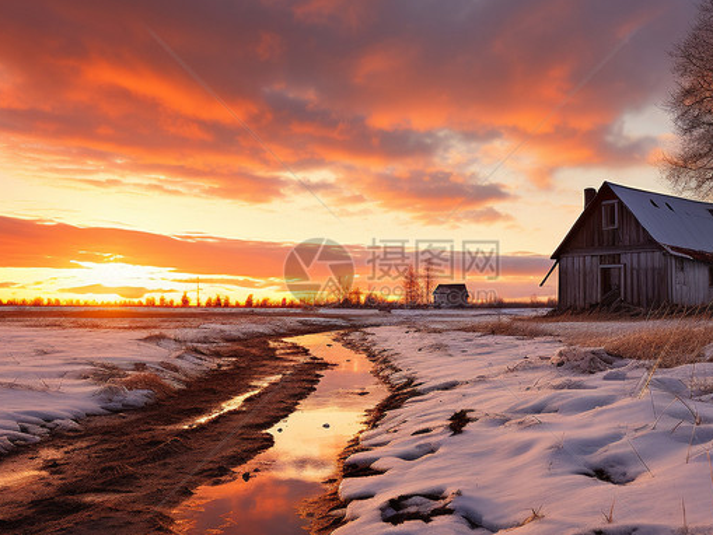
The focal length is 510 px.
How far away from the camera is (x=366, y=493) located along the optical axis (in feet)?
14.4

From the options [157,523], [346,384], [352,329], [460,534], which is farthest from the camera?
[352,329]

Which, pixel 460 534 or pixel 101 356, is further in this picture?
pixel 101 356

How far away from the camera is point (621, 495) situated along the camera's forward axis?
3.17 metres

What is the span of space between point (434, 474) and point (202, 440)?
11.9ft

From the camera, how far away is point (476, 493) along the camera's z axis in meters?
3.81

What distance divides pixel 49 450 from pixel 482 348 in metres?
9.68

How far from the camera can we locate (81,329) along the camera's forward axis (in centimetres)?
2545

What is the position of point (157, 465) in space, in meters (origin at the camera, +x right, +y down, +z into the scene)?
(-2.16, 2.20, 5.81)

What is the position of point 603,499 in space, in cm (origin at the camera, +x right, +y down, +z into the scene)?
(160, 150, 318)

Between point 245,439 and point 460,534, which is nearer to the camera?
point 460,534

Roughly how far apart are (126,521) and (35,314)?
57869mm

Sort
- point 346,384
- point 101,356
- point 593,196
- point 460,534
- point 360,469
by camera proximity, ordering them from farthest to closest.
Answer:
point 593,196 → point 101,356 → point 346,384 → point 360,469 → point 460,534

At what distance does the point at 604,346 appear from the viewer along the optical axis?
8938 mm

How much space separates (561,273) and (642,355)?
20.3m

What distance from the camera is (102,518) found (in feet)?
14.4

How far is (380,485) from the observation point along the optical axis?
14.8ft

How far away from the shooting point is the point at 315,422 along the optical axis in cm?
773

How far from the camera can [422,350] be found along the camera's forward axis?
14612mm

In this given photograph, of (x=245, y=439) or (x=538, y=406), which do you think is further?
(x=245, y=439)

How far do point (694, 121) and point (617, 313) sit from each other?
29.3ft

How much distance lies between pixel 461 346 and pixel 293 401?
618 centimetres

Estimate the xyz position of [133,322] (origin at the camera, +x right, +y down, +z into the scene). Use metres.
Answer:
(-14.41, 3.71, 34.79)
